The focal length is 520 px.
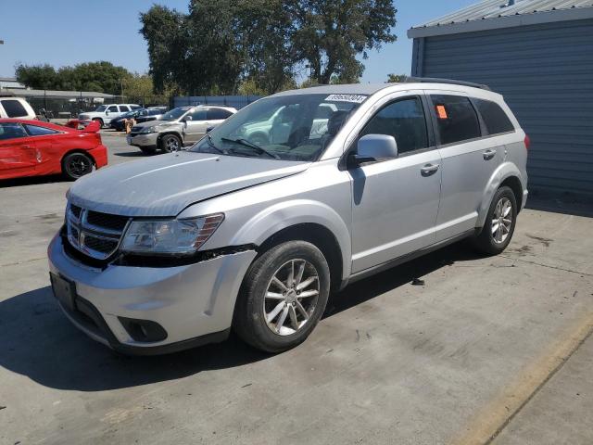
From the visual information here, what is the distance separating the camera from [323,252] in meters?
3.67

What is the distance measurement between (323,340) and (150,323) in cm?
129

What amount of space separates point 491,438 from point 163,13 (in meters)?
47.9

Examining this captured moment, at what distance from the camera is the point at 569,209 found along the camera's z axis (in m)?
8.44

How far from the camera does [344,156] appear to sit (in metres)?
3.70

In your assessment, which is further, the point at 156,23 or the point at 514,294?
the point at 156,23

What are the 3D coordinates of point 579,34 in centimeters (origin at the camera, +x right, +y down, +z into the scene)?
(493, -327, 905)

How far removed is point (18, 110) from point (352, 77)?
29502mm

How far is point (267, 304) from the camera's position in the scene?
3.33 meters

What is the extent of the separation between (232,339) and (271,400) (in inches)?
32.9

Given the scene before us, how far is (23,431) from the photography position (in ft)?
8.82

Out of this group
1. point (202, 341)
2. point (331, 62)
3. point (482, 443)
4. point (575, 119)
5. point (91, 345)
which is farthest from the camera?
point (331, 62)

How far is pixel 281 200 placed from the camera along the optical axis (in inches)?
128

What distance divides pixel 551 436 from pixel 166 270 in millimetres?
2176

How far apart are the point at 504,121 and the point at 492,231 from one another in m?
1.17

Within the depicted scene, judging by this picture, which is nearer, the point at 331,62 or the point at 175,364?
the point at 175,364

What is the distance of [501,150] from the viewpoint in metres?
5.25

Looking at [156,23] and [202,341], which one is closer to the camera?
[202,341]

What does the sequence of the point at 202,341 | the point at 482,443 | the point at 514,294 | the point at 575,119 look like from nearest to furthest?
the point at 482,443
the point at 202,341
the point at 514,294
the point at 575,119

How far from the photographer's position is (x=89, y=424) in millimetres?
2744

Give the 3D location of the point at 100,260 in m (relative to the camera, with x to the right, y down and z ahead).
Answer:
(-1.15, 0.22, 3.05)

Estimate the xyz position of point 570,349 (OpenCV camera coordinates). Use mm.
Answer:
(1850, 861, 3514)

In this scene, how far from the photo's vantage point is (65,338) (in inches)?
146
